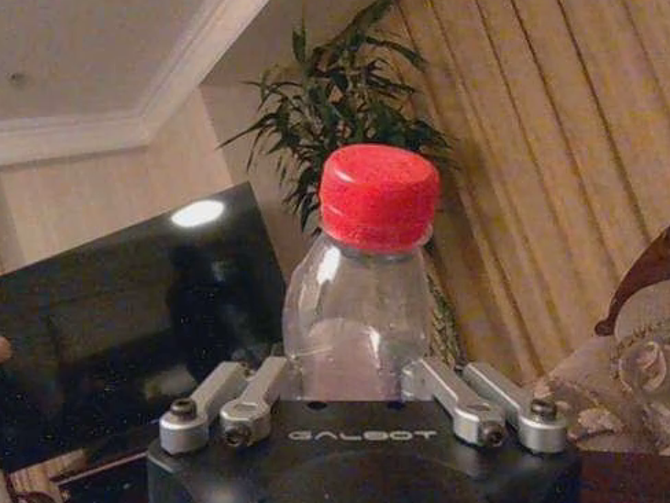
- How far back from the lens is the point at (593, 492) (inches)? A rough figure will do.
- 21in
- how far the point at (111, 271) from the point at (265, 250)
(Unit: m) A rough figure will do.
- 0.79m
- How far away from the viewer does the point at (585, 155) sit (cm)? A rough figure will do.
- 223cm
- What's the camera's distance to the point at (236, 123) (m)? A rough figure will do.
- 2.96m
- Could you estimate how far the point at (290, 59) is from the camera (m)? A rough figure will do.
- 3.02m
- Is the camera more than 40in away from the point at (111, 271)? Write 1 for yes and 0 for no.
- 1
